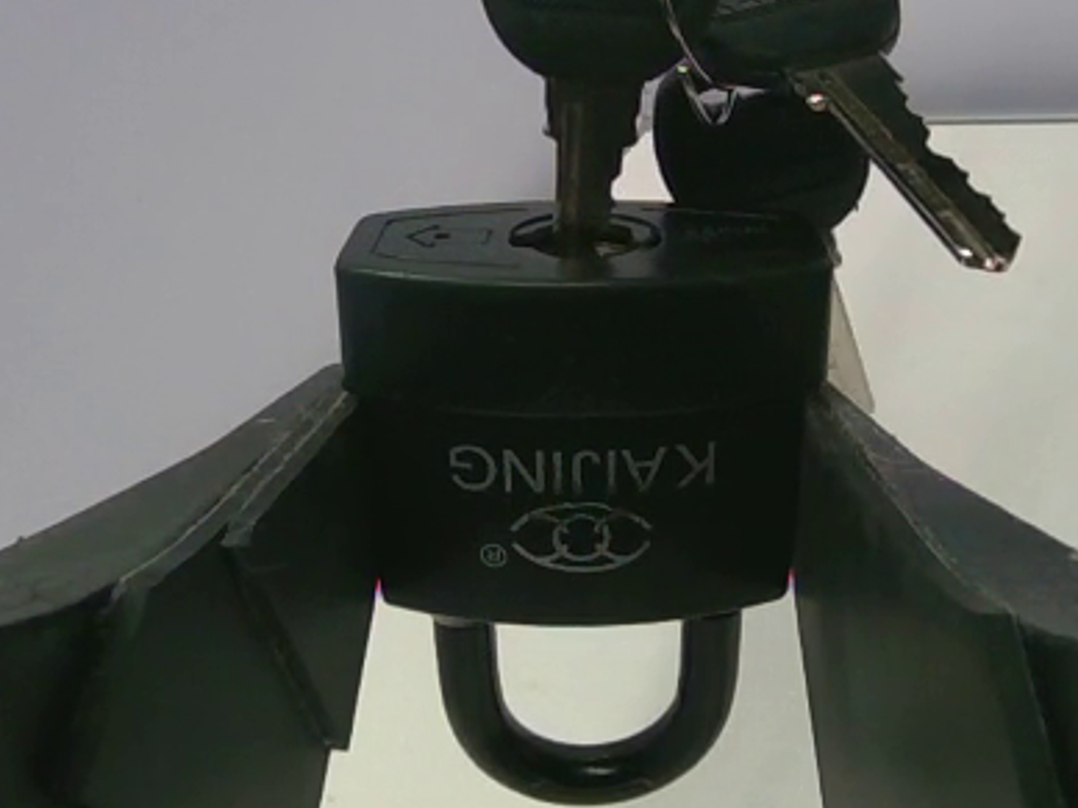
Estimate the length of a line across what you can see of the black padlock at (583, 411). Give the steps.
Physical size ~ 4.3 cm
Opposite edges: (583, 259), (583, 623)
Size in pixels = 623 - 259 = 364 px
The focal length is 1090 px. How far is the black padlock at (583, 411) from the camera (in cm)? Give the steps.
Depth = focal length * physical size / size in pixels = 1090 * 4.3 / 364 = 12.9 cm
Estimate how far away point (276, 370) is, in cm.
61.3
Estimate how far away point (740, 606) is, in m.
0.131
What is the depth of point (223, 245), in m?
0.579
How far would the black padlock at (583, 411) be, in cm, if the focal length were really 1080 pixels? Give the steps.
Depth = focal length * physical size / size in pixels = 1080 * 4.3 / 364 = 12.8 cm
